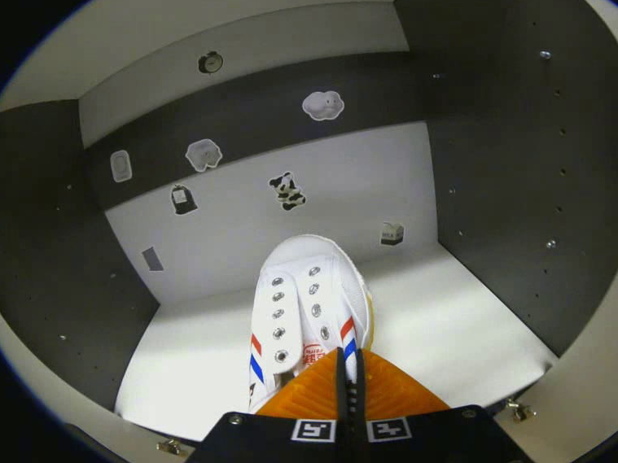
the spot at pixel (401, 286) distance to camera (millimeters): 334
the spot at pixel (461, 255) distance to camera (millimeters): 326
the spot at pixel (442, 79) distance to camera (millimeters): 209
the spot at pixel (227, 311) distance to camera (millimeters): 390
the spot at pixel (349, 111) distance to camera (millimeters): 327
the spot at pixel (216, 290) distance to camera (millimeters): 454
